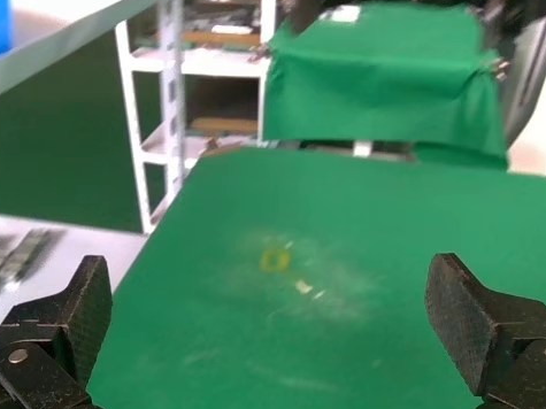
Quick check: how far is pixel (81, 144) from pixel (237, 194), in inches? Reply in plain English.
Measured in 3D, the distance from pixel (81, 144) to pixel (237, 194) is 69.1 inches.
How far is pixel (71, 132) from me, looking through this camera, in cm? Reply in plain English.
The range from the camera to pixel (71, 132) is 227.2 centimeters.
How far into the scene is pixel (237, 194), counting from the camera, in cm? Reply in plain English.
In camera coordinates, pixel (237, 194) has a depth of 66.1 centimeters.
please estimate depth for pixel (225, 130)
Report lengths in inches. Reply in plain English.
Along the camera's viewing axis, pixel (225, 130) is 59.5 inches out.
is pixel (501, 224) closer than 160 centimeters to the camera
Yes.
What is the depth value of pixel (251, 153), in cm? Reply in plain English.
The depth of pixel (251, 153) is 75.7 centimeters.
